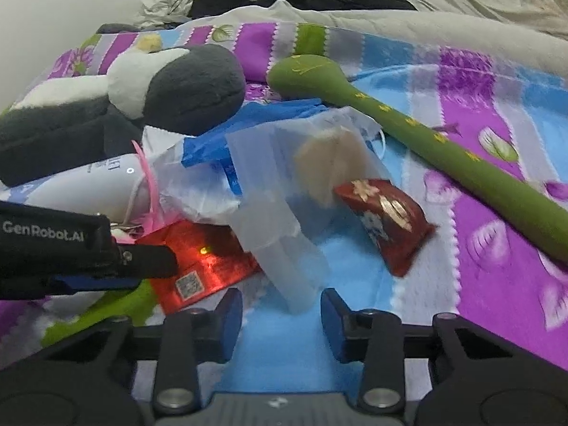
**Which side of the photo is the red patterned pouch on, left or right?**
right

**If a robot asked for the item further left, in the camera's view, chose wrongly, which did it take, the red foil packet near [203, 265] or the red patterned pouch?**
the red patterned pouch

